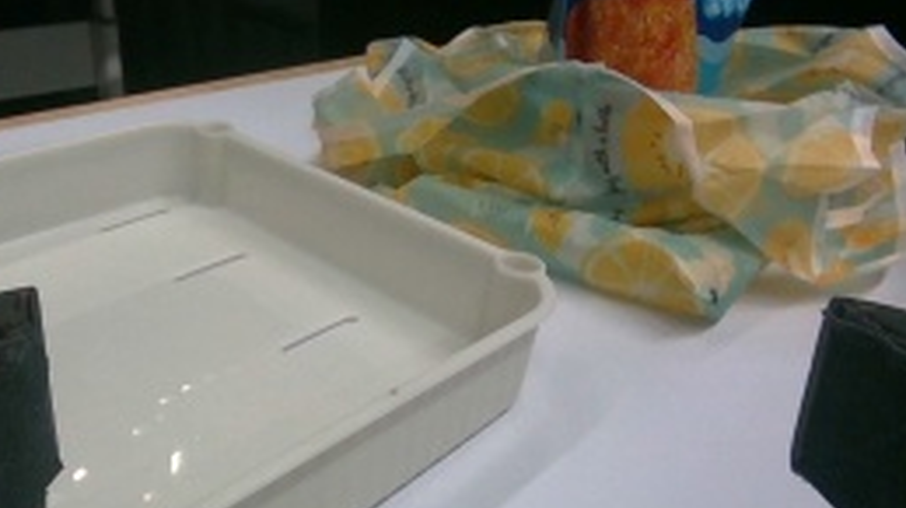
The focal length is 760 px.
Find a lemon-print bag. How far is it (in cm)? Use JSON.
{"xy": [666, 190], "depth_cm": 31.0}
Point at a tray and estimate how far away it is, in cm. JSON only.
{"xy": [288, 331], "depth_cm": 26.9}
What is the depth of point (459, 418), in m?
0.213
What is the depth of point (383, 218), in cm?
27.9
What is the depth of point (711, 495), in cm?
21.1
